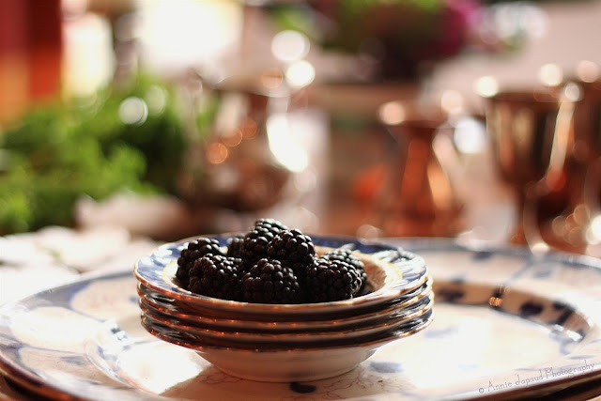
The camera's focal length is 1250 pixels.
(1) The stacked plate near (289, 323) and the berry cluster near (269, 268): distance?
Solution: Approximately 1.2 inches.
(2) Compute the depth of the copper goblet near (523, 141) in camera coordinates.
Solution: I'd say 31.1 inches.
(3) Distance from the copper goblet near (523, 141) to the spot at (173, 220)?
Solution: Estimated: 9.7 inches.
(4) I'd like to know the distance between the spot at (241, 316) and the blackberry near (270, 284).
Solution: It comes to 0.8 inches.
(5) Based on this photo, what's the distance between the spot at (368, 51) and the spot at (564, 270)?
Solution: 17.7 inches
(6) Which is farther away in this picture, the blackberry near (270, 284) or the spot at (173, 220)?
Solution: The spot at (173, 220) is further away.
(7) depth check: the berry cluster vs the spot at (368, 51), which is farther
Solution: The more distant is the spot at (368, 51).
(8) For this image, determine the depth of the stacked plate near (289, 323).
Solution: It's 18.3 inches away.
